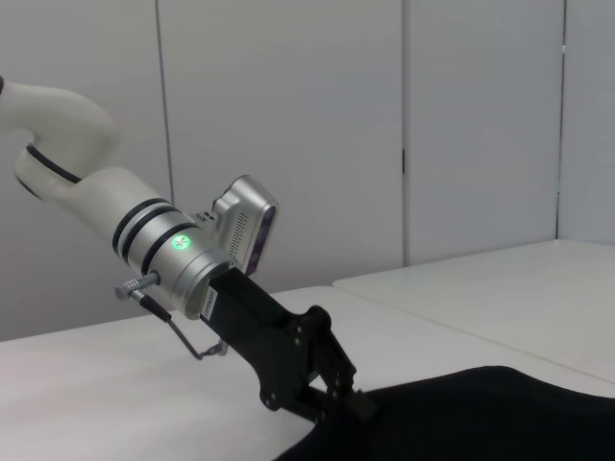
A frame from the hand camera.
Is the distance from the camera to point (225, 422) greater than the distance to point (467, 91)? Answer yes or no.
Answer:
no
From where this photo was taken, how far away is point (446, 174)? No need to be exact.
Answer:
1087 mm
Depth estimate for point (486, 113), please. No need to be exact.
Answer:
1110 mm
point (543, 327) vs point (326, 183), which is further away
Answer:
point (326, 183)
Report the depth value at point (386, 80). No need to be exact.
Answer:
1006 mm
